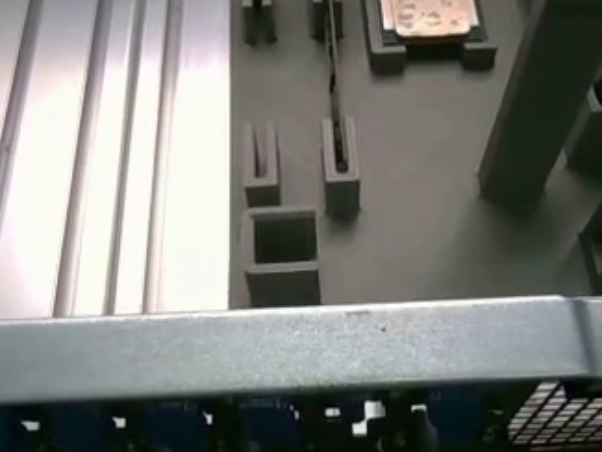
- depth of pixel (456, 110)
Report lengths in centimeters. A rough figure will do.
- Around 38 centimeters
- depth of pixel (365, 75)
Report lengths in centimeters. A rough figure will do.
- Around 39 centimeters
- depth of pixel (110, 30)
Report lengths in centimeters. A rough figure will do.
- Around 42 centimeters
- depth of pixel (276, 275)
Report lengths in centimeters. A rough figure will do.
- Around 29 centimeters
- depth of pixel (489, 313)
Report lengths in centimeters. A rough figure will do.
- Around 14 centimeters
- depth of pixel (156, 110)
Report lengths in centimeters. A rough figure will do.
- Around 39 centimeters
